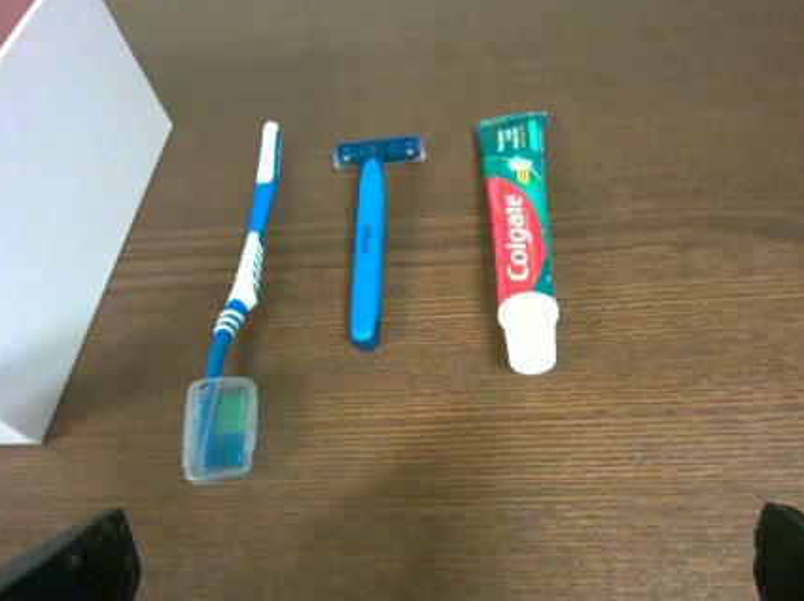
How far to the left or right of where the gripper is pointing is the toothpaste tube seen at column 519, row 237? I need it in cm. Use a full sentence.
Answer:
The TCP must translate sideways to align with the toothpaste tube seen at column 519, row 237, by 3.3 cm right.
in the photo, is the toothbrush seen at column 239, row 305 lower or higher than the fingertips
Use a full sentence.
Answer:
The toothbrush seen at column 239, row 305 is higher in the photo.
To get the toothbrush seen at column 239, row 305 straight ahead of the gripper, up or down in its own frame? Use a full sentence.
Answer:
To aim directly at the toothbrush seen at column 239, row 305, the end effector must shift, in its own frame, down.
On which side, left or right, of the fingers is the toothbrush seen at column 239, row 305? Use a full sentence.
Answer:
Compared with the jaws, the toothbrush seen at column 239, row 305 is off to the left.
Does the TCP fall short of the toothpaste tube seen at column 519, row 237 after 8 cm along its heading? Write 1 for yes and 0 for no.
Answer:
1
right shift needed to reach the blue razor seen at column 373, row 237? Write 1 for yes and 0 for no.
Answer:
0
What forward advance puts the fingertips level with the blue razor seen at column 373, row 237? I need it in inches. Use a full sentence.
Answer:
Depth-wise, along the approach, the blue razor seen at column 373, row 237 lies in front of the fingers by 6.9 in.
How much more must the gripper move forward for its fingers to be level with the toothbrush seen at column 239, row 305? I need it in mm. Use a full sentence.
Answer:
In the gripper's forward direction, the gap from the tips to the toothbrush seen at column 239, row 305 measures 155 mm.
